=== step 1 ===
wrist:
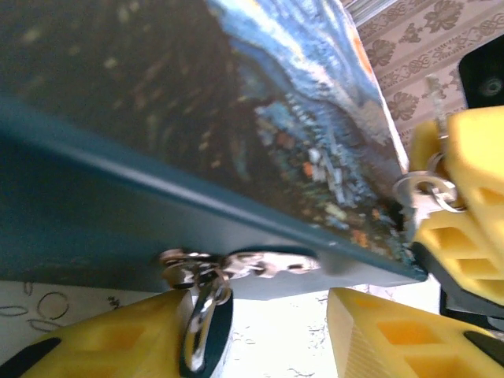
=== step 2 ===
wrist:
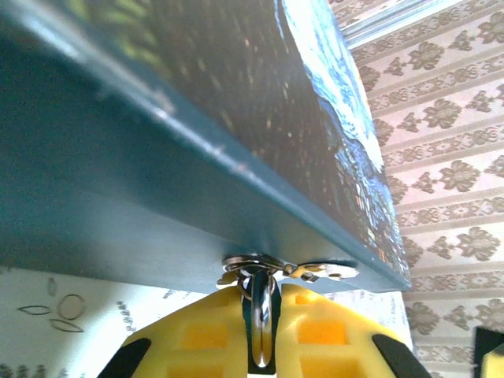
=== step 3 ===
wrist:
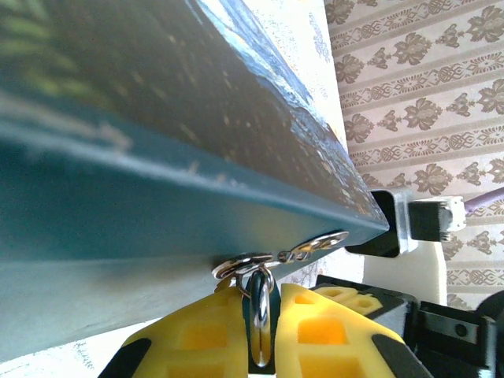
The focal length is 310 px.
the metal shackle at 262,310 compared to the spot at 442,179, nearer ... The metal shackle at 262,310.
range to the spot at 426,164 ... 65.2 cm.
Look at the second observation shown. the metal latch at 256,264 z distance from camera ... 7.8 cm.
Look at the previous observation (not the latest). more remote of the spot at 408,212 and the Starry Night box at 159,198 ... The spot at 408,212.
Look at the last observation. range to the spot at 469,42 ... 60.3 cm.
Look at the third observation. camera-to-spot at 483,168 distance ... 60.8 cm.
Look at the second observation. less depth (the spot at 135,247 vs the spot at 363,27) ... The spot at 135,247.
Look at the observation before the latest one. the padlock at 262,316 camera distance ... 7.2 cm.
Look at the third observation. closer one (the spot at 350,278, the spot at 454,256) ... The spot at 350,278.
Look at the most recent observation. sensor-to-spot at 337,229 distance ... 9.5 cm.
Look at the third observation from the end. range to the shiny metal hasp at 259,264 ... 6.9 cm.
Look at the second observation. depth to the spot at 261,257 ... 7.8 cm.
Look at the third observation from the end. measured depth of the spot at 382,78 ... 71.3 cm.
